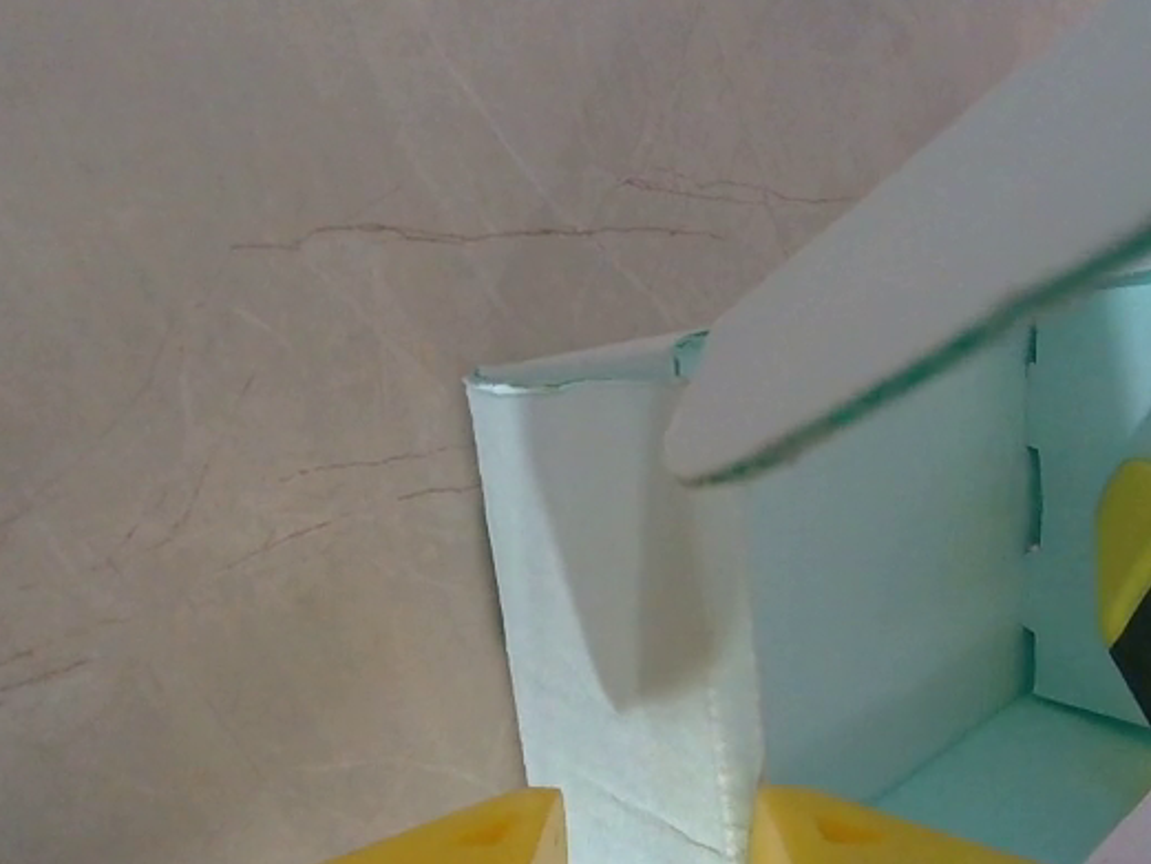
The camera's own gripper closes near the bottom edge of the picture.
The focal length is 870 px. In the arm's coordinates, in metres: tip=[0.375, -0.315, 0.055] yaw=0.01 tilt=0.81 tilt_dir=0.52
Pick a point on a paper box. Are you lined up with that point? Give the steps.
Paper box: at (621, 635)
Where the gripper would land if lowered straight down: (485, 744)
Offset right in the image ≈ 0.004 m
Offset up in the image ≈ 0.019 m
Image right, in the arm's axes = (cos(yaw), sin(yaw)) = (cos(0.01), sin(0.01)) = (1.000, 0.010)
Image up, in the arm's axes = (-sin(yaw), cos(yaw)) = (-0.010, 1.000)
Move = offset right · image right + offset up · image up = 0.004 · (1.000, 0.010) + 0.019 · (-0.010, 1.000) = (0.004, 0.019) m
Target = tip + move = (0.375, -0.315) + (0.004, 0.019) = (0.379, -0.296) m
Distance to move = √(0.004² + 0.019²) = 0.019 m
Lined up (within 0.02 m)? 0.019 < 0.02, so yes
